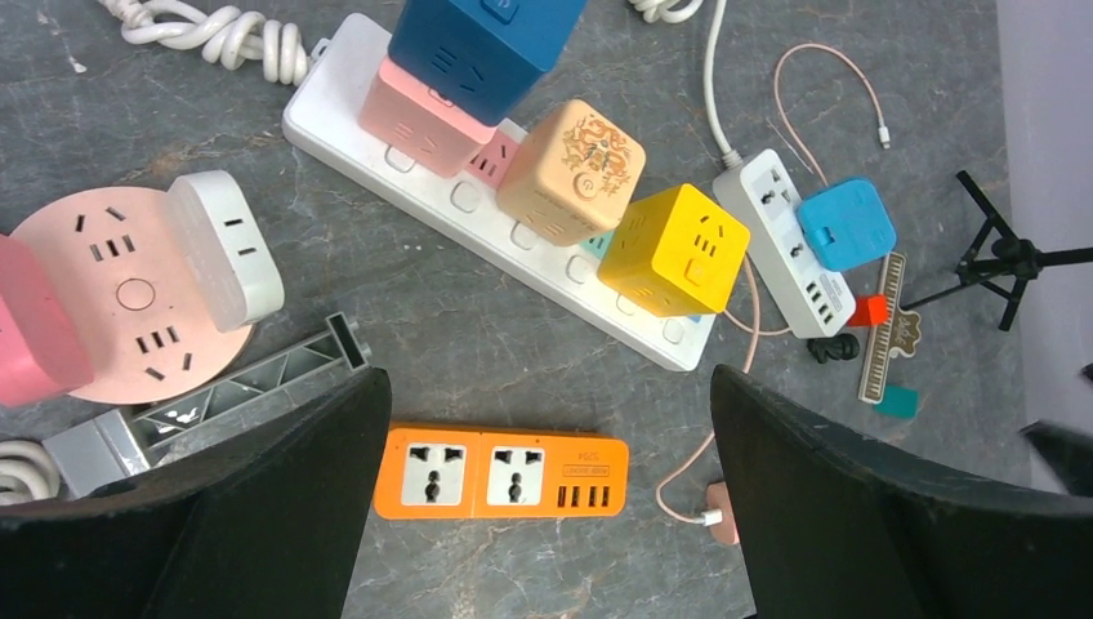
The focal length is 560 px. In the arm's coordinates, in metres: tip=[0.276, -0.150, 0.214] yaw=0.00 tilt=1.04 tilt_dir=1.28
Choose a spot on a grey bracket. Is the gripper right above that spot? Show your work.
Grey bracket: pixel (165, 422)
Going straight down, the gripper lands at: (401, 373)
Error right in the image ≈ -0.114 m
Error up in the image ≈ -0.022 m
Image right, in the arm's axes = (cos(yaw), sin(yaw)) = (cos(0.00), sin(0.00)) = (1.000, 0.000)
Image up, in the arm's axes = (-sin(yaw), cos(yaw)) = (0.000, 1.000)
Move = error right × image right + error up × image up = -0.114 × (1.000, 0.000) + (-0.022) × (0.000, 1.000) = (-0.114, -0.022) m
Target = tip + move = (0.276, -0.150) + (-0.114, -0.022) = (0.162, -0.172) m
Distance to move = √((-0.114)² + (-0.022)²) = 0.116 m
Lined up (within 0.02 m)? 0.116 ≥ 0.02, so no
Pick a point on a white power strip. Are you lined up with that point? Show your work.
White power strip: pixel (757, 194)
Going straight down, the gripper lands at: (401, 373)
Error right in the image ≈ 0.259 m
Error up in the image ≈ 0.132 m
Image right, in the arm's axes = (cos(yaw), sin(yaw)) = (cos(0.00), sin(0.00)) = (1.000, 0.000)
Image up, in the arm's axes = (-sin(yaw), cos(yaw)) = (0.000, 1.000)
Move = error right × image right + error up × image up = 0.259 × (1.000, 0.000) + 0.132 × (0.000, 1.000) = (0.259, 0.132) m
Target = tip + move = (0.276, -0.150) + (0.259, 0.132) = (0.535, -0.018) m
Distance to move = √(0.259² + 0.132²) = 0.291 m
Lined up (within 0.02 m)? 0.291 ≥ 0.02, so no
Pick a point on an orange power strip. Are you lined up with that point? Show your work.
Orange power strip: pixel (456, 471)
Going straight down, the gripper lands at: (401, 373)
Error right in the image ≈ 0.026 m
Error up in the image ≈ -0.055 m
Image right, in the arm's axes = (cos(yaw), sin(yaw)) = (cos(0.00), sin(0.00)) = (1.000, 0.000)
Image up, in the arm's axes = (-sin(yaw), cos(yaw)) = (0.000, 1.000)
Move = error right × image right + error up × image up = 0.026 × (1.000, 0.000) + (-0.055) × (0.000, 1.000) = (0.026, -0.055) m
Target = tip + move = (0.276, -0.150) + (0.026, -0.055) = (0.302, -0.205) m
Distance to move = √(0.026² + (-0.055)²) = 0.061 m
Lined up (within 0.02 m)? 0.061 ≥ 0.02, so no
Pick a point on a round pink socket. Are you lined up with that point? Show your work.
Round pink socket: pixel (97, 237)
Going straight down, the gripper lands at: (401, 373)
Error right in the image ≈ -0.141 m
Error up in the image ≈ 0.063 m
Image right, in the arm's axes = (cos(yaw), sin(yaw)) = (cos(0.00), sin(0.00)) = (1.000, 0.000)
Image up, in the arm's axes = (-sin(yaw), cos(yaw)) = (0.000, 1.000)
Move = error right × image right + error up × image up = -0.141 × (1.000, 0.000) + 0.063 × (0.000, 1.000) = (-0.141, 0.063) m
Target = tip + move = (0.276, -0.150) + (-0.141, 0.063) = (0.135, -0.087) m
Distance to move = √((-0.141)² + 0.063²) = 0.154 m
Lined up (within 0.02 m)? 0.154 ≥ 0.02, so no
